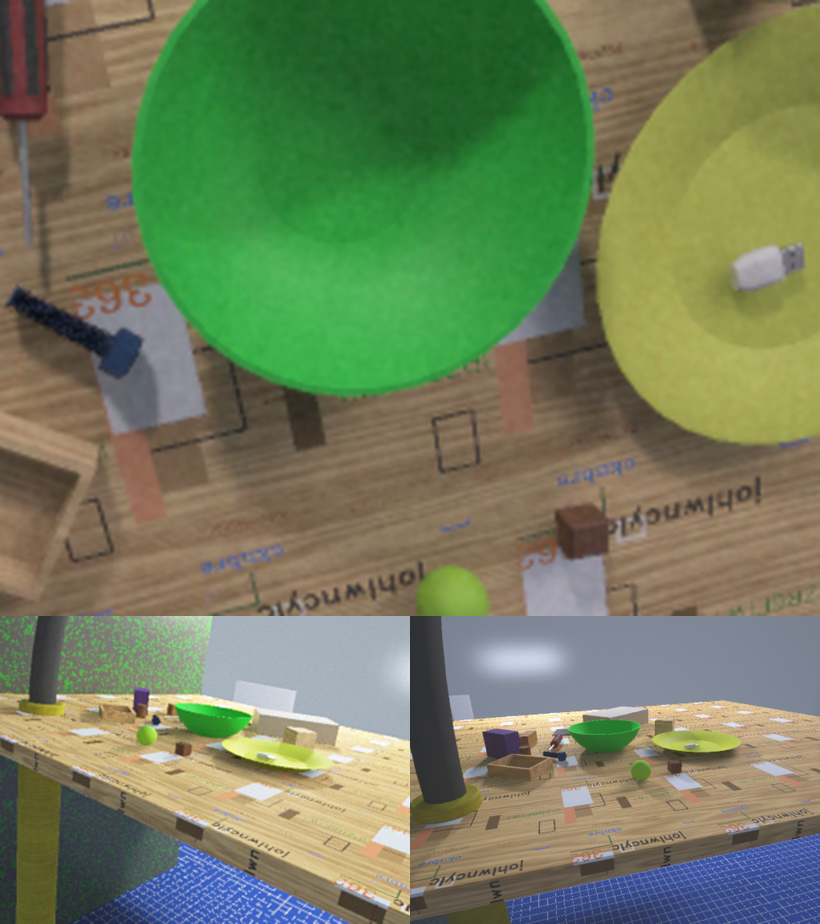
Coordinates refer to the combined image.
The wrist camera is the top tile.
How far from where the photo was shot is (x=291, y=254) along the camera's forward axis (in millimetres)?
399

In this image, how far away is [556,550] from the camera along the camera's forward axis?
1.597 feet

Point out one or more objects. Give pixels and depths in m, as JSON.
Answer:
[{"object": "screwdriver", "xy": [17, 17], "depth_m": 0.332}, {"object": "ball", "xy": [452, 604], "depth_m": 0.441}, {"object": "bowl", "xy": [364, 155], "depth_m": 0.398}, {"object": "bolt", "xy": [80, 333], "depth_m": 0.376}]

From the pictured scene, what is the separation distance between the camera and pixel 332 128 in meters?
0.391

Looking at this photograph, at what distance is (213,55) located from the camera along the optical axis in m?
0.349

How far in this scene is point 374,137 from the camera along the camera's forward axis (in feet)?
1.301

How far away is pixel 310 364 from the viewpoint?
0.377m

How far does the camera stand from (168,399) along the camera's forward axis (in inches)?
16.08

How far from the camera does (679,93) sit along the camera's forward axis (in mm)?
411
